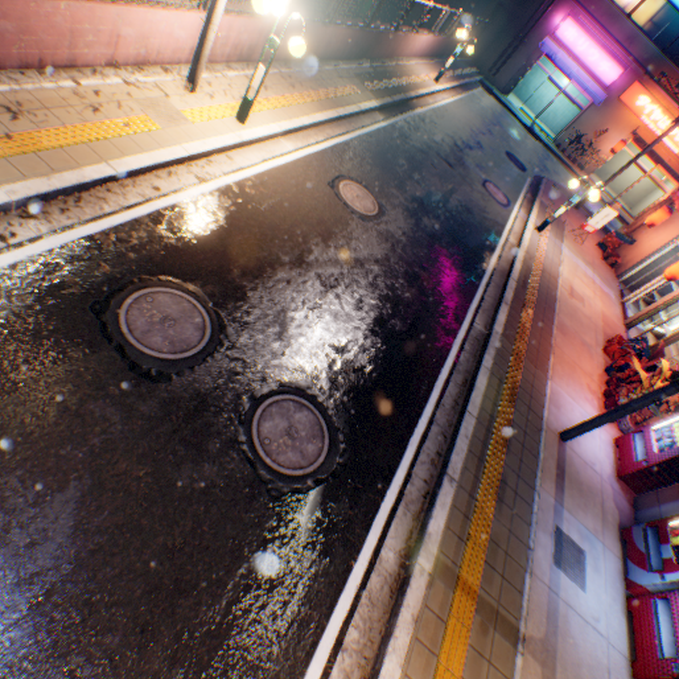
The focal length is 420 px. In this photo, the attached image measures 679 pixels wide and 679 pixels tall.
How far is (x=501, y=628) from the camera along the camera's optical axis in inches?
206

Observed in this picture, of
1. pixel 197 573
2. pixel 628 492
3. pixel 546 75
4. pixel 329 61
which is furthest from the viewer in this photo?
pixel 546 75

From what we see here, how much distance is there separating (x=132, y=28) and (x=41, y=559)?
7449 mm

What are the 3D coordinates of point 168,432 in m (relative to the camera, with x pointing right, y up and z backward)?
(-1.80, -0.97, -4.65)

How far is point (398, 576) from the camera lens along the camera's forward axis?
5.11 meters

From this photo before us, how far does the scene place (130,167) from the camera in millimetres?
6073

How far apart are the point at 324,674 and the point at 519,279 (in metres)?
10.1

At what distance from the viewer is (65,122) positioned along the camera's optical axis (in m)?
5.89

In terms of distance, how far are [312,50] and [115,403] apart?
1112 cm

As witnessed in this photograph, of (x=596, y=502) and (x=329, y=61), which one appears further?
(x=329, y=61)

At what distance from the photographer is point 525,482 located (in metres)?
6.90

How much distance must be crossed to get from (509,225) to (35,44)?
12.9m

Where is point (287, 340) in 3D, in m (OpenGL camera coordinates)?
(-0.74, 0.01, -6.17)

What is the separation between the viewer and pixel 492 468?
6.67 m

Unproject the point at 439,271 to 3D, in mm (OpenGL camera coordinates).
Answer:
(2340, 1600, -9638)

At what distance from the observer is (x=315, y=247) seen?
25.1ft

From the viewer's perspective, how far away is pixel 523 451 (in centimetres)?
734

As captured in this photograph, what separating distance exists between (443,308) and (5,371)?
7.17 metres

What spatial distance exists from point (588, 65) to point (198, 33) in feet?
84.6

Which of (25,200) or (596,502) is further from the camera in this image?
(596,502)

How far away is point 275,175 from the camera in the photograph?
27.0ft

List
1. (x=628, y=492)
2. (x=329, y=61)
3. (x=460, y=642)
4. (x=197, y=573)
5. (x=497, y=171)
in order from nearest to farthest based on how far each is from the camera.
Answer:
(x=197, y=573) → (x=460, y=642) → (x=628, y=492) → (x=329, y=61) → (x=497, y=171)

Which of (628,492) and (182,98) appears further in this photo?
(628,492)
